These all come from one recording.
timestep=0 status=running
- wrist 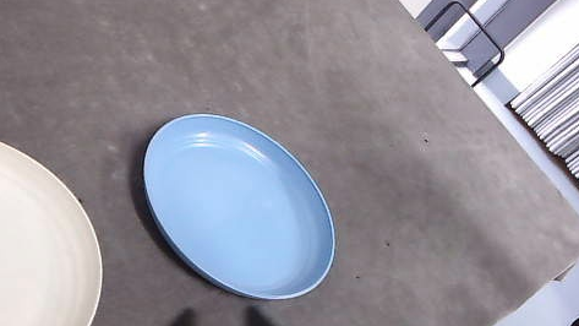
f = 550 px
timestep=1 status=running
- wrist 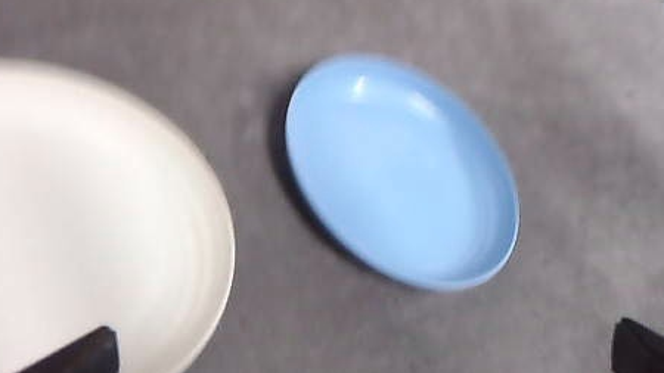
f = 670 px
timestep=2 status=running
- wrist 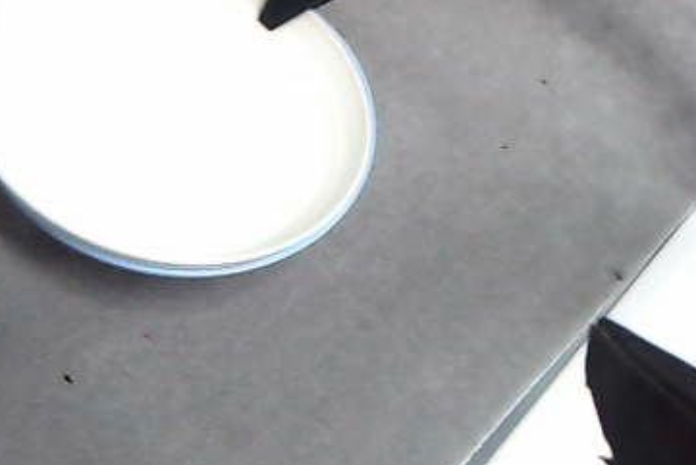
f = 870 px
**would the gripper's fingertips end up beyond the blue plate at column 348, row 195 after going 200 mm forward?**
no

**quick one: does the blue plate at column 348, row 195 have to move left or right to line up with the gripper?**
left

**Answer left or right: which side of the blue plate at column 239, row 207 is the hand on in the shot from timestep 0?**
left

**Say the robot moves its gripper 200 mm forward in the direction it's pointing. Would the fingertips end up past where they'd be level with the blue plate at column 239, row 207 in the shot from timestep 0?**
no

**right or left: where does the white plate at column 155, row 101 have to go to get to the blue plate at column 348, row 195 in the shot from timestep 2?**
right

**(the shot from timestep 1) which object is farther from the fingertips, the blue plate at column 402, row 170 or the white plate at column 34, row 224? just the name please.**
blue plate

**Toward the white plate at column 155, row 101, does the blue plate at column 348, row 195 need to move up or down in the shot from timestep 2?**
up

